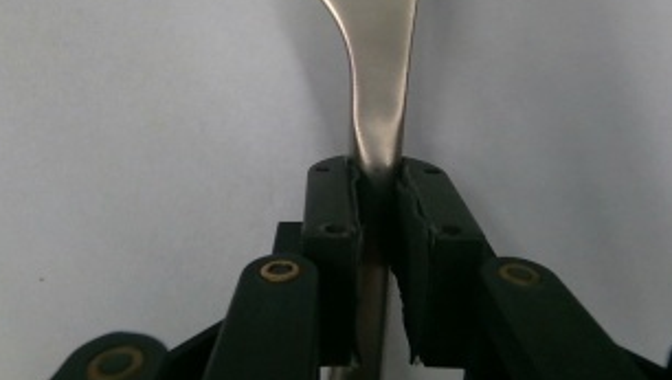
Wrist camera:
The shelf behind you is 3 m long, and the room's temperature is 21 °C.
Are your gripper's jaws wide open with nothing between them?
No, they're holding something.
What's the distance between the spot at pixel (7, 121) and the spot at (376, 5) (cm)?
9.7
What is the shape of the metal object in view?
It is long and slim, with a narrow neck that widens towards the top of the view.
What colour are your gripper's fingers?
Black
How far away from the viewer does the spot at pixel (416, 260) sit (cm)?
7.8
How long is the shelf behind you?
3 m
